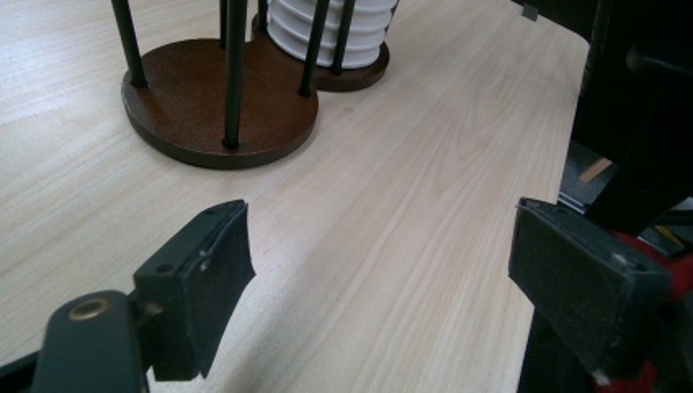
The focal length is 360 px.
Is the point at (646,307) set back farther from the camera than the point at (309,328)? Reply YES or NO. NO
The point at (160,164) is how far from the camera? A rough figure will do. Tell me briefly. Close to 18 centimetres.
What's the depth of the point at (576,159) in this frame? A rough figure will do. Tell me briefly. 150 centimetres from the camera.
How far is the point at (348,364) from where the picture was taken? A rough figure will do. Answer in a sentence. That's 14 centimetres.
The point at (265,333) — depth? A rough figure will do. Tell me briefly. Close to 14 centimetres.
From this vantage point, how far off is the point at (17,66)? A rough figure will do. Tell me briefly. Around 19 centimetres.
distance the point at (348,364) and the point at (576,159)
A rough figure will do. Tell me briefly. Looks like 169 centimetres.
